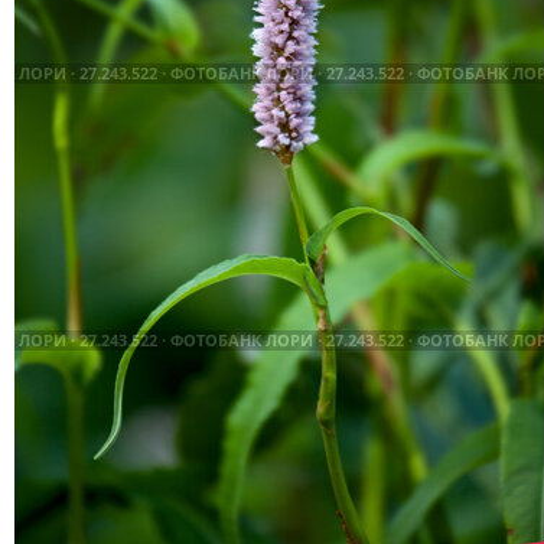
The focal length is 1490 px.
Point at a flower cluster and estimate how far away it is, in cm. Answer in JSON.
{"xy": [287, 41], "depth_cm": 33.1}
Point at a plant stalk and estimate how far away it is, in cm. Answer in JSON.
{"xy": [328, 410], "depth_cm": 33.7}
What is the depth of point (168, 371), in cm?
56.6
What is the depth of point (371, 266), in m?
0.406
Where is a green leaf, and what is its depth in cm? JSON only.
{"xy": [284, 374], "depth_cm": 38.6}
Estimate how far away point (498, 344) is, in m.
0.446
